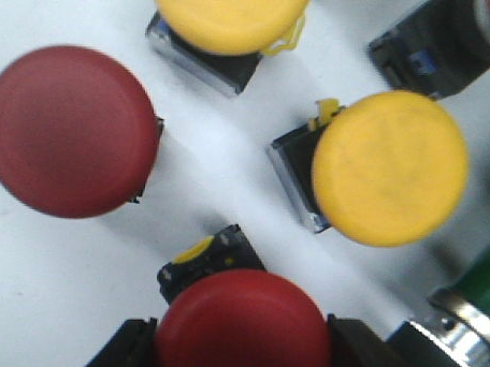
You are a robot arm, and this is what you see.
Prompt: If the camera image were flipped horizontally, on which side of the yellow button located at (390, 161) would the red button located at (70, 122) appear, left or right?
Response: right

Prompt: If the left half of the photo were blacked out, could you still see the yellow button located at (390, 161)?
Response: yes

